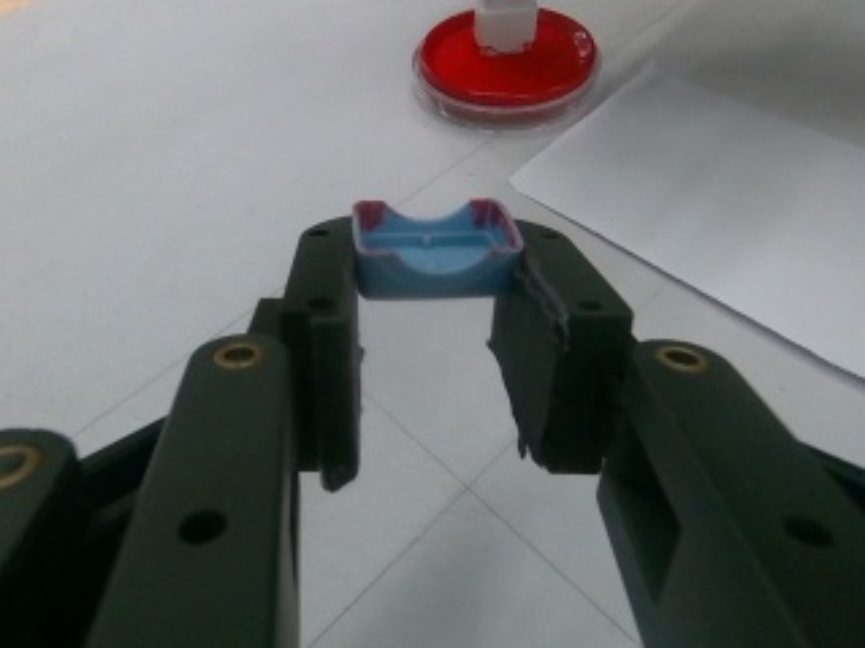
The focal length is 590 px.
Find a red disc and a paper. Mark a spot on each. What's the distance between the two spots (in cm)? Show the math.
Red disc: pixel (530, 77), depth ≈ 24.0 cm
Paper: pixel (801, 226), depth ≈ 19.6 cm
Difference across the image ≈ 10.6 cm
Depth difference = 24.0 − 19.6 = 4.4 cm
Distance = √(difference across the image² + depth difference²) = √(10.6² + 4.4²) = 11.5 cm
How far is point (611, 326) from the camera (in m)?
0.084
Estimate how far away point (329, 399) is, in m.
0.086
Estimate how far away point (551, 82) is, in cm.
23.7
